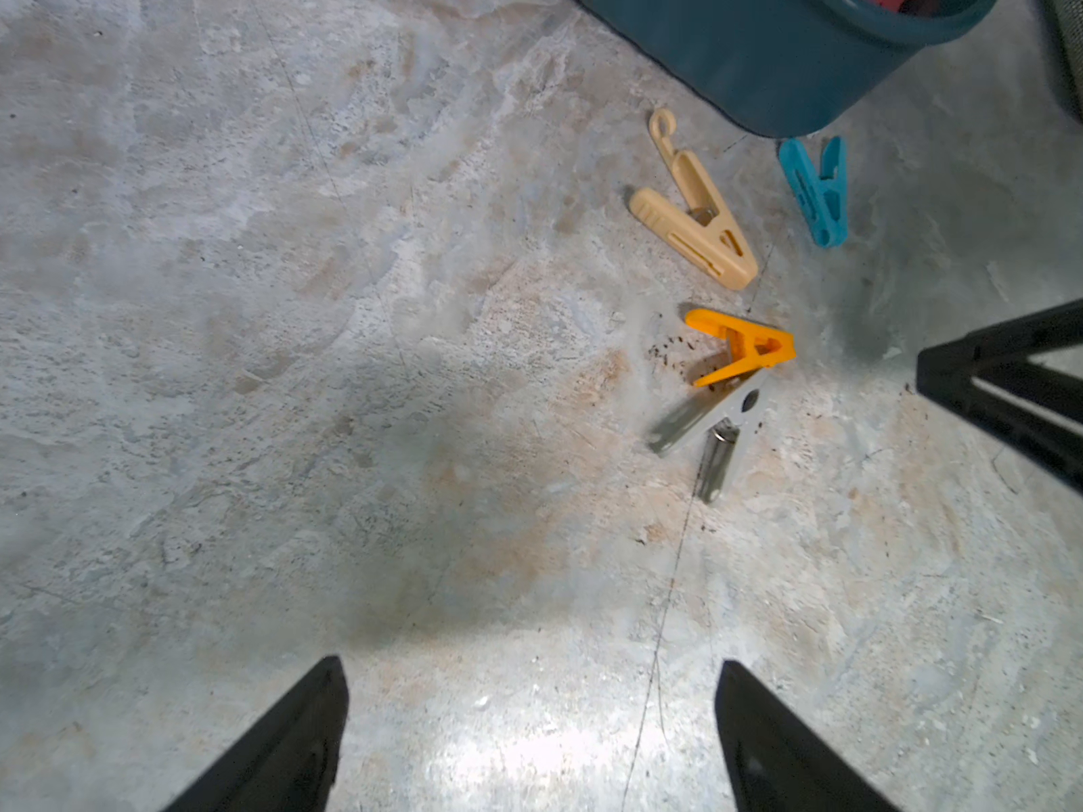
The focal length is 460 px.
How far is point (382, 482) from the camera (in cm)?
15.8
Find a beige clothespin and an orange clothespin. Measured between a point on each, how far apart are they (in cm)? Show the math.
Beige clothespin: at (703, 232), depth ≈ 18.2 cm
Orange clothespin: at (762, 348), depth ≈ 19.4 cm
Offset in the image plane ≈ 5.1 cm
Depth offset = 19.4 - 18.2 = 1.2 cm
Total distance = √(offset in the image plane² + depth offset²) = √(5.1² + 1.2²) = 5.2 cm
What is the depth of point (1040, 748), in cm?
19.2
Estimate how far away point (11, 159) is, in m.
0.150
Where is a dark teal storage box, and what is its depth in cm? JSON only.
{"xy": [780, 60], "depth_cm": 17.2}
